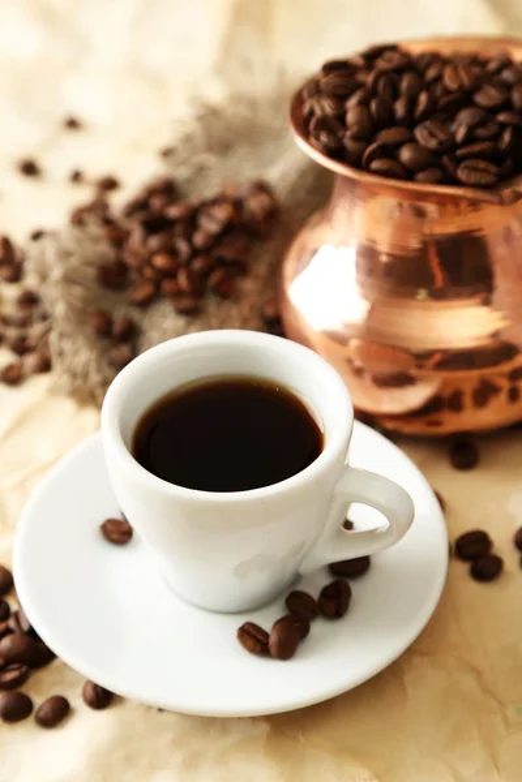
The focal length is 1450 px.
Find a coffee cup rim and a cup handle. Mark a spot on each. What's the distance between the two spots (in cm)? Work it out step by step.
Coffee cup rim: at (222, 342), depth ~ 40.4 cm
Cup handle: at (366, 537), depth ~ 39.9 cm
Difference across the image ~ 6.7 cm
Depth difference = 40.4 - 39.9 = 0.5 cm
Total distance = sqrt(difference across the image**2 + depth difference**2) = sqrt(6.7**2 + 0.5**2) = 6.7 cm
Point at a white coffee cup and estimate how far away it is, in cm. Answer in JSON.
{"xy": [251, 520], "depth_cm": 36.6}
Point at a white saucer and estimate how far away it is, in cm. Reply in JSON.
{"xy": [191, 639], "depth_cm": 39.4}
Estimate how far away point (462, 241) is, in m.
0.453
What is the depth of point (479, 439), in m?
0.500
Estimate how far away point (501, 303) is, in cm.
46.0
